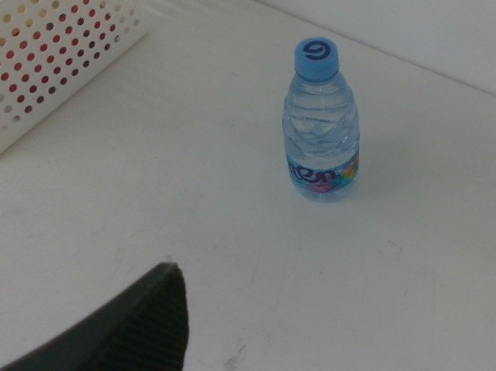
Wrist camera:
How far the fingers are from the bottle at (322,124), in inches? 11.1in
